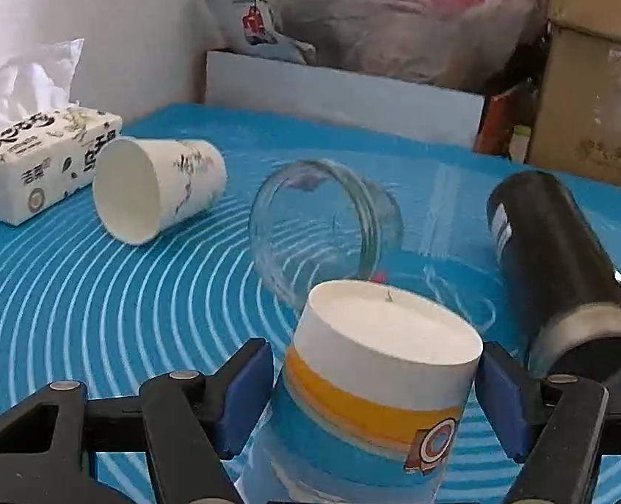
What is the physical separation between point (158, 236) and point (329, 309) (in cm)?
26.8

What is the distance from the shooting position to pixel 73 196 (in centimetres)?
40.6

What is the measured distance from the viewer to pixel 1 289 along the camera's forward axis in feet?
0.952

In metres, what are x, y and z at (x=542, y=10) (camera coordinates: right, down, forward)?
(0.318, -0.339, 0.666)

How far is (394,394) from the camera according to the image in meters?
0.106

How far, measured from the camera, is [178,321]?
0.289m

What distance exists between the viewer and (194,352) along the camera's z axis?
0.881 feet

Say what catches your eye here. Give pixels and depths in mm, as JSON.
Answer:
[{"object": "blue mat", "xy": [11, 300], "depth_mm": 283}]

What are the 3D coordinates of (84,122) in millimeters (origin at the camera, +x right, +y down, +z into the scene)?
(-182, -100, 404)

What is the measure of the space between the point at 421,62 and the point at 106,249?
449mm

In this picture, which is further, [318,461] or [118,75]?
[118,75]

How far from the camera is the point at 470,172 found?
1.806 ft

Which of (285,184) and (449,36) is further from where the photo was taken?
(449,36)

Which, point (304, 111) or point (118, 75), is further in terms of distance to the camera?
point (304, 111)

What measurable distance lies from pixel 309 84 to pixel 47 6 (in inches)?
13.00

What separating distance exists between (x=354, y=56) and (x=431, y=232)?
0.329 meters

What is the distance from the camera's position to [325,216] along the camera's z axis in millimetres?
315

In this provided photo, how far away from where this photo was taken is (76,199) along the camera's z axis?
0.403 metres
